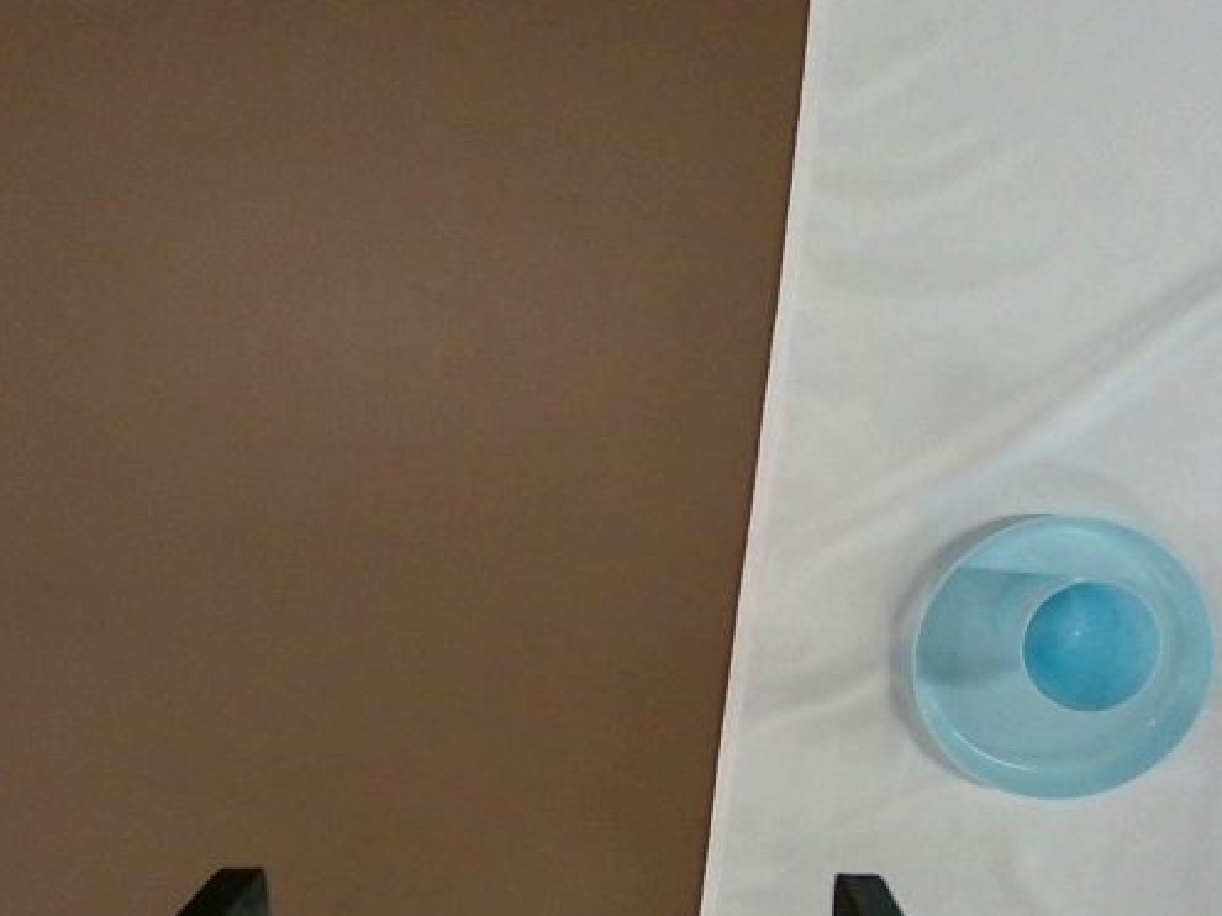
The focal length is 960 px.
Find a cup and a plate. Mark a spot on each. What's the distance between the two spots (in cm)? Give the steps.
Cup: pixel (1092, 645), depth ≈ 59.7 cm
Plate: pixel (971, 712), depth ≈ 61.8 cm
Gap across the image ≈ 8.2 cm
Depth gap = 61.8 − 59.7 = 2.1 cm
Straight-line distance = √(gap across the image² + depth gap²) = √(8.2² + 2.1²) = 8.5 cm
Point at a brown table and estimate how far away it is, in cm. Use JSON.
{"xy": [257, 408], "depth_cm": 63.1}
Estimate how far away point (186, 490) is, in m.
0.644
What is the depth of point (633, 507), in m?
0.621
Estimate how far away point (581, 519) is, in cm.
62.5
